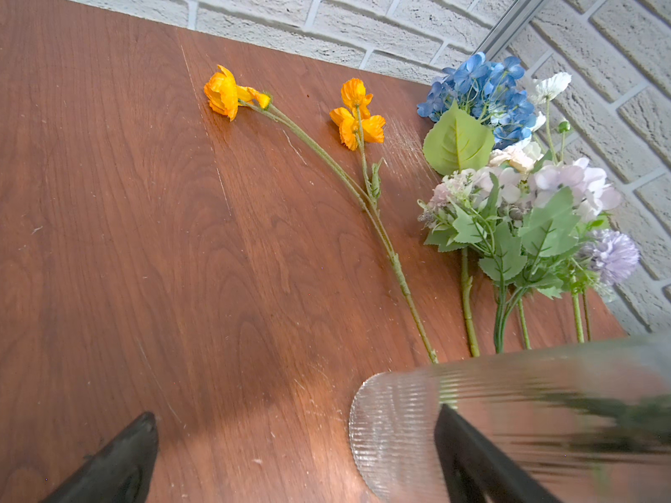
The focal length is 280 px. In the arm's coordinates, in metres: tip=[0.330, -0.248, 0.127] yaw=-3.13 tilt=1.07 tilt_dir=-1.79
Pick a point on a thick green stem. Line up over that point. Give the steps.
Thick green stem: pixel (524, 330)
Going straight down, the gripper lands at: (234, 433)
Error right in the picture ≈ 0.346 m
Error up in the picture ≈ 0.104 m
Picture right, in the arm's axes = (cos(yaw), sin(yaw)) = (cos(-3.13), sin(-3.13)) = (-1.000, -0.012)
Picture up, in the arm's axes = (-sin(yaw), cos(yaw)) = (0.012, -1.000)
Move = error right × picture right + error up × picture up = 0.346 × (-1.000, -0.012) + 0.104 × (0.012, -1.000) = (-0.345, -0.108) m
Target = tip + move = (0.330, -0.248) + (-0.345, -0.108) = (-0.015, -0.356) m
Length of the move = √((-0.345)² + (-0.108)²) = 0.362 m
Already lined up (within 0.02 m)? 0.362 ≥ 0.02, so no
